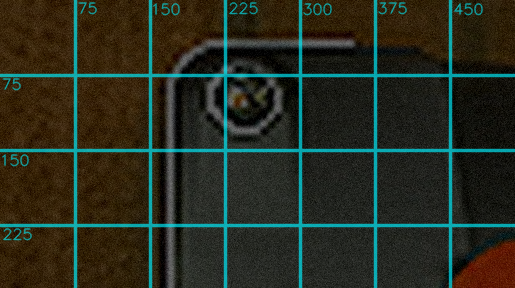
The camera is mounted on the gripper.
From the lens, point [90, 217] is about 705 millimetres away.
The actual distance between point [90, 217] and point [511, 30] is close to 619 millimetres.
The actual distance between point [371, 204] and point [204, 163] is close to 127 millimetres.
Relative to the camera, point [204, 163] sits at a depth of 451 millimetres.
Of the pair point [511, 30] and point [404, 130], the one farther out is point [511, 30].
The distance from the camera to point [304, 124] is 469 millimetres.
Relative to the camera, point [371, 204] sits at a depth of 456 millimetres.
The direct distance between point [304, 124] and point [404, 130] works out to 82 millimetres.
